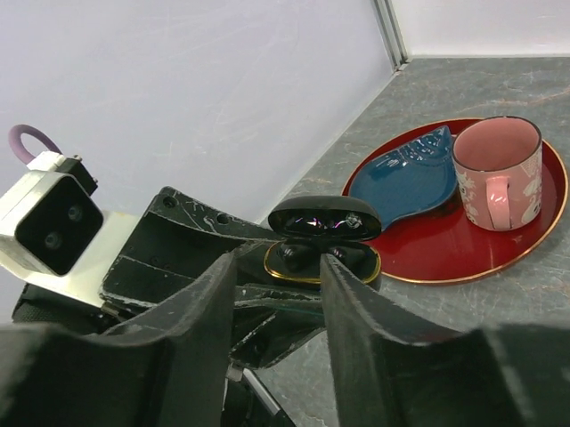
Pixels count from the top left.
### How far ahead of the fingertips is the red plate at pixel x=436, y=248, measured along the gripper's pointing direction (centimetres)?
Approximately 18.5 cm

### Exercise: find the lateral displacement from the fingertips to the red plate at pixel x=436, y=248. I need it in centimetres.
Right 21.0 cm

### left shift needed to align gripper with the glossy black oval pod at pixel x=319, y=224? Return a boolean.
False

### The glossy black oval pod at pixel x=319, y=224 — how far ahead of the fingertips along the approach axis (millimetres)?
Approximately 20 mm

